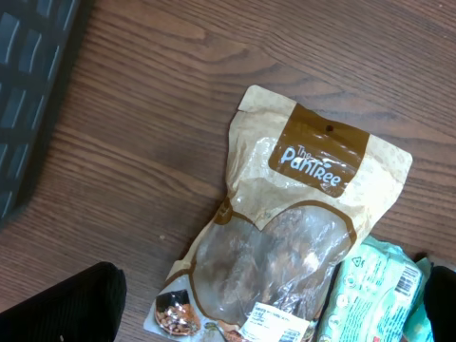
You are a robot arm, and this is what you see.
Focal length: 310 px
Input: Give me the fingertip distance to the white label located at (273, 326). Report lengths in metres.
Output: The fingertips are 0.177m from the white label located at (273, 326).
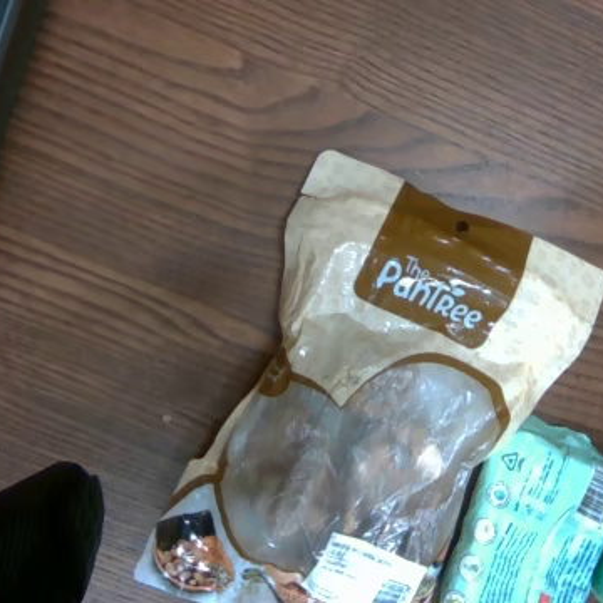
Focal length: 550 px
Input: Give me the fingertip distance to the brown Pantree pouch. Report lengths in metres.
Output: The fingertips are 0.164m from the brown Pantree pouch.
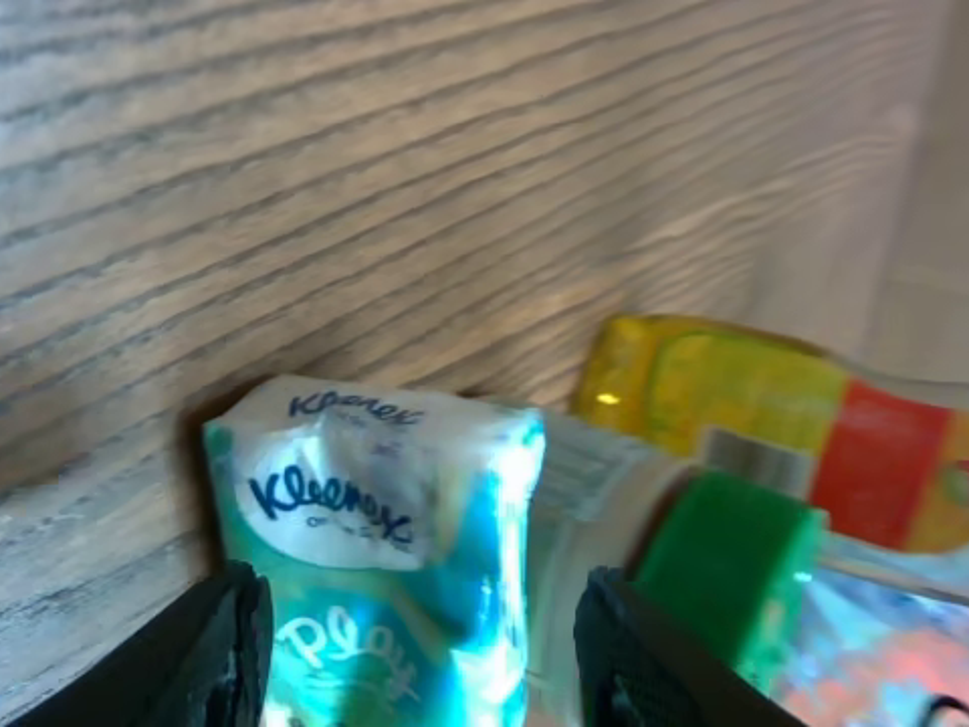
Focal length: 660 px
Input: Give me the fingertip distance to the barcode located at (747, 457). Report lengths in metres.
Output: The fingertips are 0.142m from the barcode located at (747, 457).
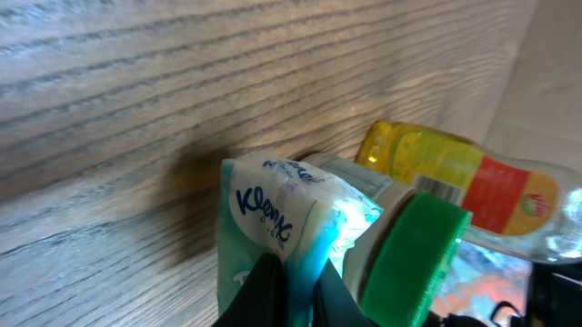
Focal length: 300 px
Input: Give me the fingertip distance to the barcode. Report lengths in metres.
Output: The fingertips are 0.136m from the barcode.
